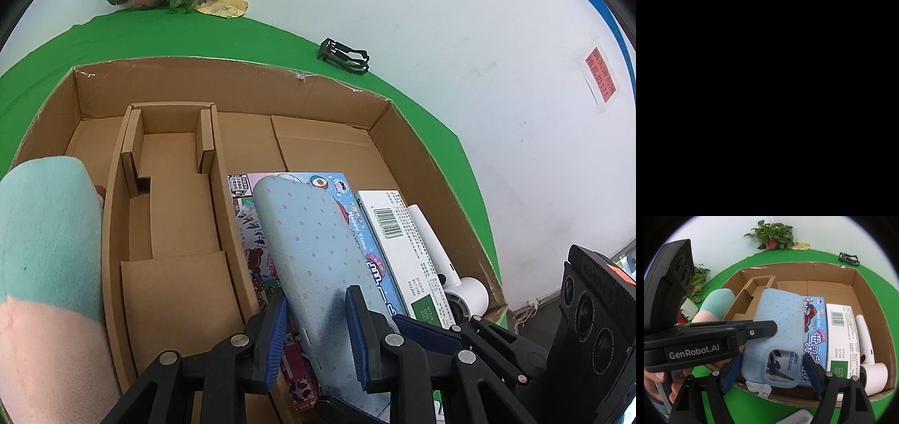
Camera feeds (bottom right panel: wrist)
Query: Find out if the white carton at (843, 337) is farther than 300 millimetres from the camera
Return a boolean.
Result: false
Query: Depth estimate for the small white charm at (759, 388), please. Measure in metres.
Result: ~0.090 metres
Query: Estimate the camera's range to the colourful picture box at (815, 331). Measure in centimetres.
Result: ~15.3 centimetres
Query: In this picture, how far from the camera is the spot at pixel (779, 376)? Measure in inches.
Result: ~5.1 inches
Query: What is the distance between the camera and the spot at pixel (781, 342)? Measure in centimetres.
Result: ~11.6 centimetres
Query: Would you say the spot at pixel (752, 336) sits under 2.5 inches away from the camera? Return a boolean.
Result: false
